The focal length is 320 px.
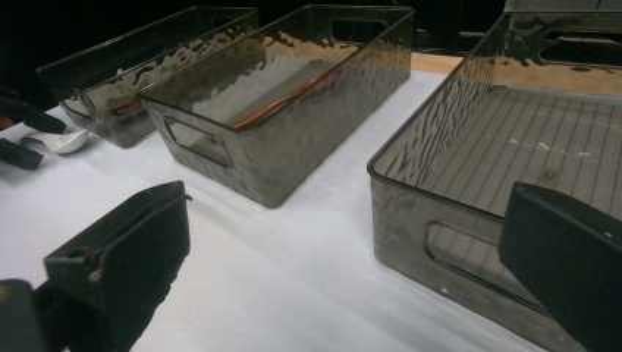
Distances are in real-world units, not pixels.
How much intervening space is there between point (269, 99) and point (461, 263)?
0.290 metres

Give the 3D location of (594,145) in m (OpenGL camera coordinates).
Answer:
(0.225, 0.023, -0.250)

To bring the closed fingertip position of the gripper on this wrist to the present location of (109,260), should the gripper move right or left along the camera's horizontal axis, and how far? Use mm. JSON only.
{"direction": "left", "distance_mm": 47}

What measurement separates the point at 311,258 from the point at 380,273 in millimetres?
47

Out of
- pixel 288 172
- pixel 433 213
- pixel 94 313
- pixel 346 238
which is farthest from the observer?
pixel 288 172

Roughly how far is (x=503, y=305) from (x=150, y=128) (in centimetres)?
38.1

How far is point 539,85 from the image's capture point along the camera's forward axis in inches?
12.50

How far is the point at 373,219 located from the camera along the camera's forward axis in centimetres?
18.1

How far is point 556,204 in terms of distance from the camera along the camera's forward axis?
0.069 metres

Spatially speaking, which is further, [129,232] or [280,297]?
[280,297]

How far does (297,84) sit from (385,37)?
0.475 ft

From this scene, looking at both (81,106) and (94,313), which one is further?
(81,106)

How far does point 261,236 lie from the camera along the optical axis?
0.780 feet

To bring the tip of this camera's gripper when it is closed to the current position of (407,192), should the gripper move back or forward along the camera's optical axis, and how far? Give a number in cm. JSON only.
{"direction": "forward", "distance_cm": 3.4}

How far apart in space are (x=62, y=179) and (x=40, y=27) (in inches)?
14.88

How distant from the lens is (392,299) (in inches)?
7.36

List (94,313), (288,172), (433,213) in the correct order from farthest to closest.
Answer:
1. (288,172)
2. (433,213)
3. (94,313)

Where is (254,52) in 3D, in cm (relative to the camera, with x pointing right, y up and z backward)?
(-6.6, 14.6, -37.6)

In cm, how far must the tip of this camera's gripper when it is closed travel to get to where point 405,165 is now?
10.3

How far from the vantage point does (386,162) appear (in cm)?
17.5

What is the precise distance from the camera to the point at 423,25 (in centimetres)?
177.0

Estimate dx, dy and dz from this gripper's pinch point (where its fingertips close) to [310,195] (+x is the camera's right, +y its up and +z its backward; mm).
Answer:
(-9, -10, -150)

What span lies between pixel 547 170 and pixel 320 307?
198mm

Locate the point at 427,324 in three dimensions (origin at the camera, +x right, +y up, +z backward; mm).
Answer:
(64, -82, -173)

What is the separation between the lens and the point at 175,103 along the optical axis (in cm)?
31.8

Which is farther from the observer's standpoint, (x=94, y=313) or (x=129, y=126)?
(x=129, y=126)

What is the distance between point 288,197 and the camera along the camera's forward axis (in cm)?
26.5
